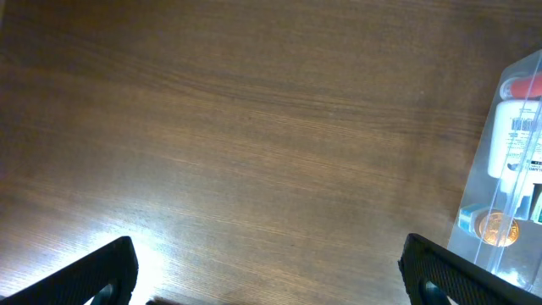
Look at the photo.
Input: Need to know: does aligning with the container at (476,183) require a leftward move of the jaws? Answer yes or no.
Output: No
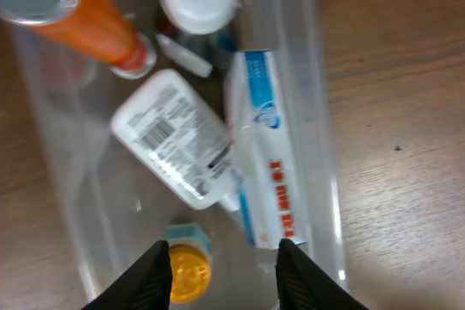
Input: Need to know: does aligning with the white bottle at (179,137) require a leftward move of the jaws? Answer yes or no.
Output: Yes
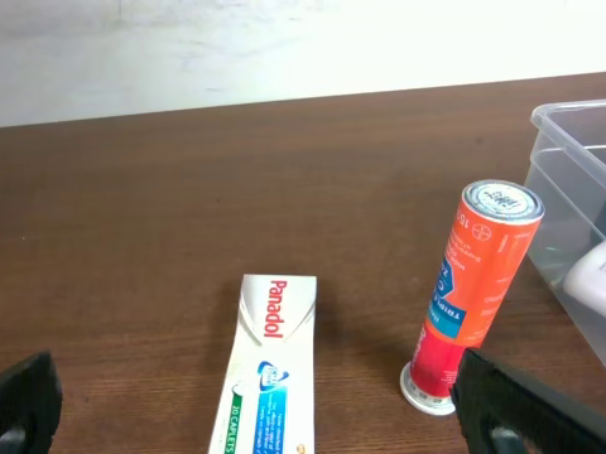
Input: Need to know: does aligning with the upright orange tube require a leftward move of the jaws? Answer yes or no.
Output: No
